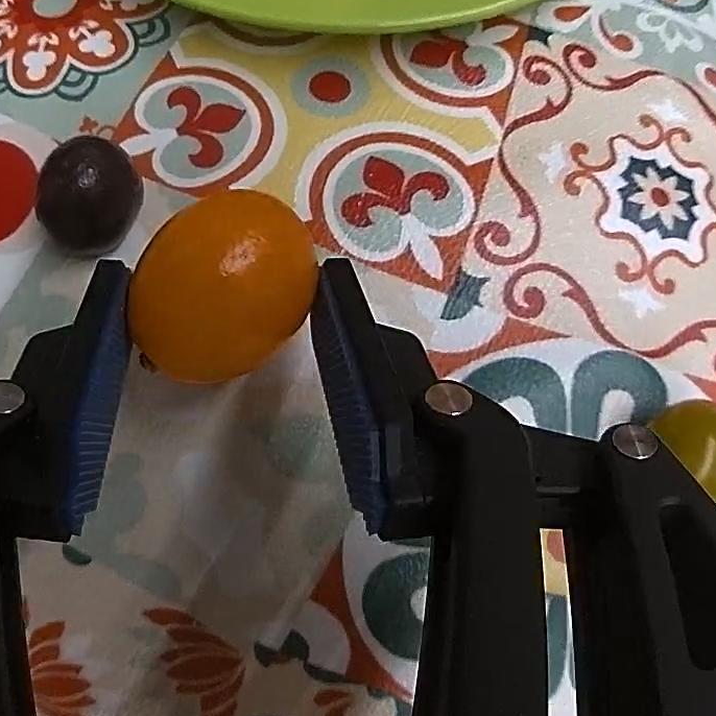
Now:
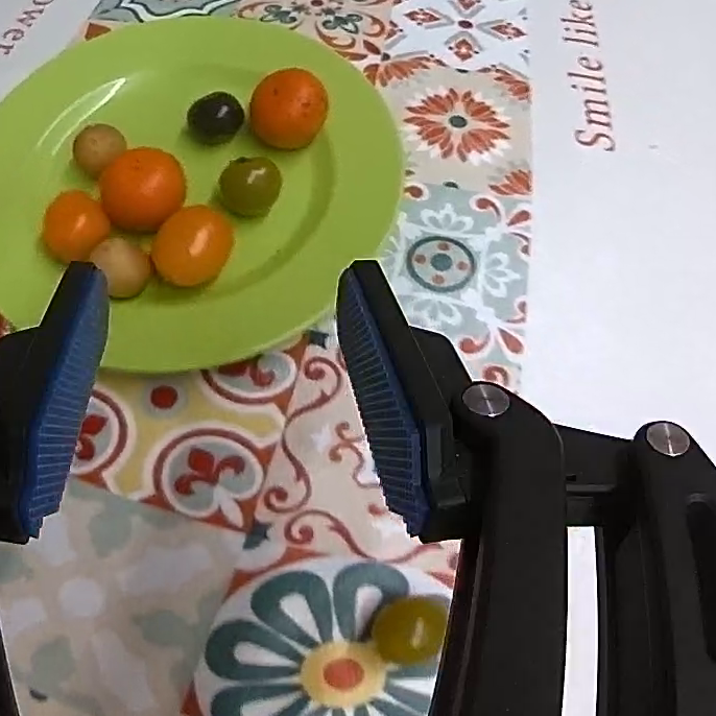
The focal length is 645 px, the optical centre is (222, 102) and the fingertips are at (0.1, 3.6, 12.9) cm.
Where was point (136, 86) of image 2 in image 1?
out of view
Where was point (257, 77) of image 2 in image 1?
out of view
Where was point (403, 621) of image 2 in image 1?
[691, 434]
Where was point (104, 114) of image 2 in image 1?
out of view
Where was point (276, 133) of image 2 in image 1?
out of view
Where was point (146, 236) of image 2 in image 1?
out of view
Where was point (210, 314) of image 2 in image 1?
out of view
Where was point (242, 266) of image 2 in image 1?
out of view
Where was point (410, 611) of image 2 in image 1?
[689, 428]
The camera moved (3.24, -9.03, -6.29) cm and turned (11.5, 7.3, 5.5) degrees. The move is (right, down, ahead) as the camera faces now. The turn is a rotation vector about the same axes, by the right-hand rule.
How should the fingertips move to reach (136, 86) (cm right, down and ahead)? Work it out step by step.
Match in image 1: out of view, so can't triangulate
Estimated depth ~ 36.8 cm
Right of the camera = (x - centre x) * depth / focal length = (136 - 222) * 36.8 / 645 = -4.9 cm
Down from the camera = (y - centre y) * depth / focal length = (86 - 102) * 36.8 / 645 = -0.9 cm
Offset = (right, down, depth) - fingertips = (-4.9, -0.9, 36.8) - (0.1, 3.6, 12.9) = (-5.0, -4.5, 23.9) cm
Between the fingers? no
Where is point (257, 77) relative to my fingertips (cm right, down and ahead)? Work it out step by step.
Match in image 1: out of view, so can't triangulate
Estimated depth ~ 36.0 cm
Right of the camera = (x - centre x) * depth / focal length = (257 - 222) * 36.0 / 645 = 2.0 cm
Down from the camera = (y - centre y) * depth / focal length = (77 - 102) * 36.0 / 645 = -1.4 cm
Offset = (right, down, depth) - fingertips = (2.0, -1.4, 36.0) - (0.1, 3.6, 12.9) = (1.9, -5.0, 23.1) cm
Between the fingers? no
